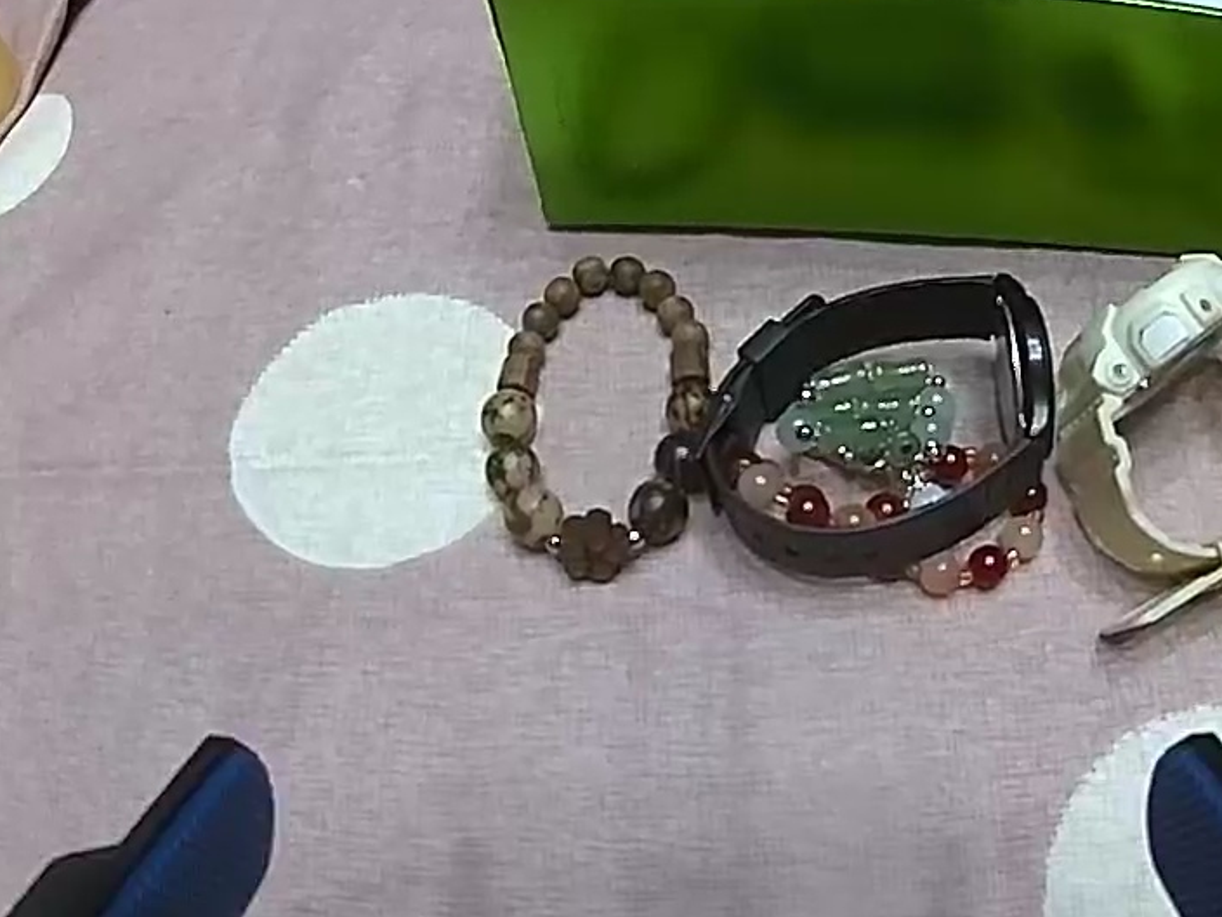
**If the black watch were pushed directly toward the centre of the photo, which way would it move in the image, right or left?**
left

**If you faced the camera, which of your ears, right or left, would be nearer to the black watch?**
left

